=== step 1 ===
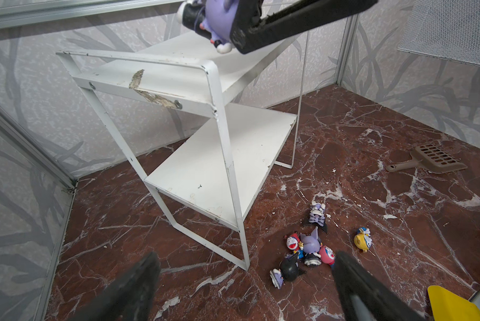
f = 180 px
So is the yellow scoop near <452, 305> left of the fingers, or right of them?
Right.
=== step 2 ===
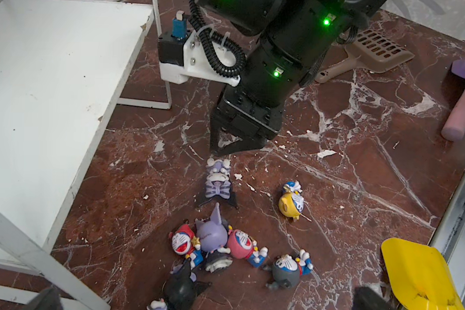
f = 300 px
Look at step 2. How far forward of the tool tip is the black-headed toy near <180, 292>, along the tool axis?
13.8 cm.
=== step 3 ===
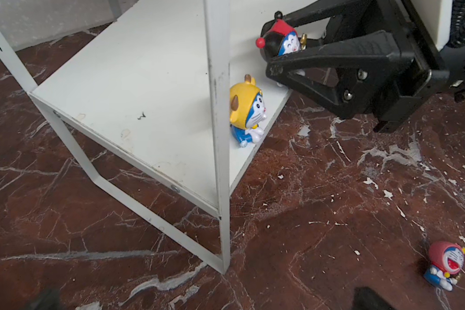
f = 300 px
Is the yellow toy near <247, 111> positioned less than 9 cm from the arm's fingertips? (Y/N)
N.
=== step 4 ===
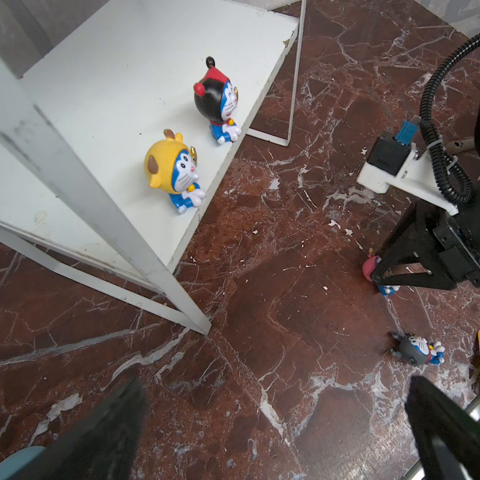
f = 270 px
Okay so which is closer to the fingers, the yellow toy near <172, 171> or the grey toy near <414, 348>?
The yellow toy.
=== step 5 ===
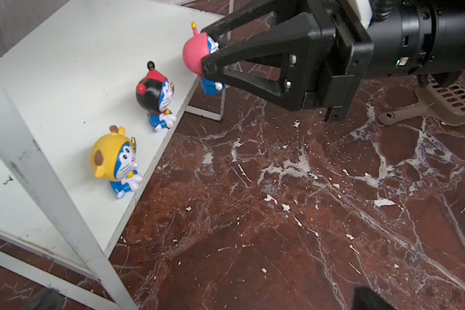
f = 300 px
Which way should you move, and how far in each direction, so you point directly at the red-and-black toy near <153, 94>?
Left: 3.7 cm; up: 1.4 cm.
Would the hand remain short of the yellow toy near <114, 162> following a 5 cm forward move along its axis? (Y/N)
Y.
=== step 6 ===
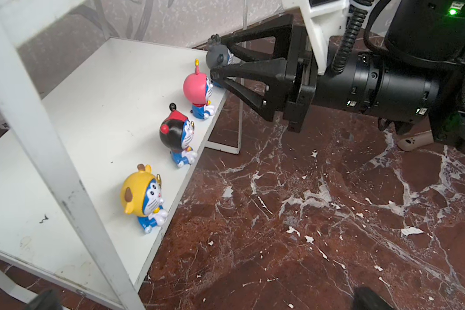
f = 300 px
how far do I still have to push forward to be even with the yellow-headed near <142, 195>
10.1 cm.
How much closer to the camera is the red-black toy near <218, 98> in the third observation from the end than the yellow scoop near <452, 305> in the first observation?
10.5 cm.
